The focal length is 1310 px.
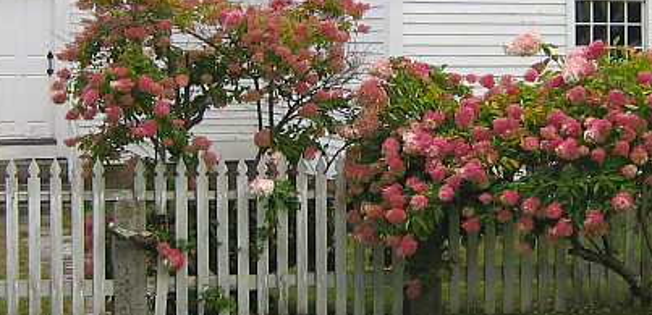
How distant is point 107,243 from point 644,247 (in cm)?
349

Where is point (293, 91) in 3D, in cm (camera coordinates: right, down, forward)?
(-21, -43, 858)

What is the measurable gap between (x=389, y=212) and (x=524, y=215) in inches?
30.4

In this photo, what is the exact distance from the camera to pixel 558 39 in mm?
13636

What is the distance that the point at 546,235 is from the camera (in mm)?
8484

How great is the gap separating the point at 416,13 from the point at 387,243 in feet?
18.8

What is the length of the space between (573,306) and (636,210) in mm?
1056

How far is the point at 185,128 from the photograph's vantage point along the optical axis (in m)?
8.33

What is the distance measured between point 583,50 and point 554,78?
339mm

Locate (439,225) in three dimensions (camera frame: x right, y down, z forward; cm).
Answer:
(71, 42, 817)

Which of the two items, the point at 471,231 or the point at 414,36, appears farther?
the point at 414,36

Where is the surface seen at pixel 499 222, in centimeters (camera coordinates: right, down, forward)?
(108, 41, 821)

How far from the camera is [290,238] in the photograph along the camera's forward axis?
28.4 feet

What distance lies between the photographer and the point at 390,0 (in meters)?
13.0

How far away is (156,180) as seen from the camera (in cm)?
816

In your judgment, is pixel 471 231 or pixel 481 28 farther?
pixel 481 28

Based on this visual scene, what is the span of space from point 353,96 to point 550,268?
72.0 inches

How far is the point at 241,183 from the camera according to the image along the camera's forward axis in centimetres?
828

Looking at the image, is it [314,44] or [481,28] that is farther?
[481,28]

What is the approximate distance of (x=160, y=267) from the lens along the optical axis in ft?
26.9

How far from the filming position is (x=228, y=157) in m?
16.7

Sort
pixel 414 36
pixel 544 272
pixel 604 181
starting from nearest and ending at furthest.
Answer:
pixel 604 181 < pixel 544 272 < pixel 414 36

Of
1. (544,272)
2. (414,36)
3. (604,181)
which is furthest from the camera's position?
(414,36)
